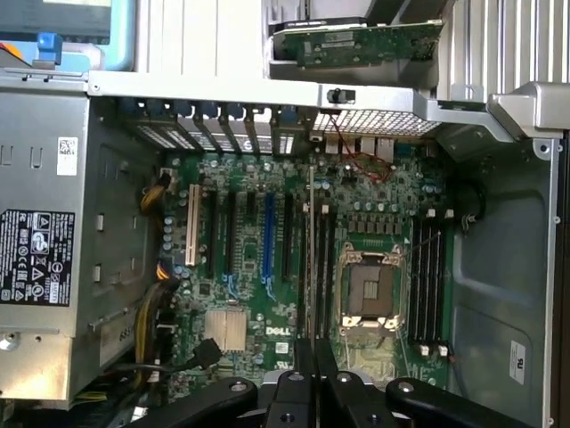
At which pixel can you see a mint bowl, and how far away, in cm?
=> This photo doesn't show any mint bowl.
please estimate depth for the CPU socket at pixel (367,289)
(Unit: cm) Answer in a sentence.
=> That's 38.8 cm.
Is the point at (541,144) nearer the camera than the point at (430,190), or is it the reverse? Answer in a sentence.
=> Pretty sure it's the point at (541,144).
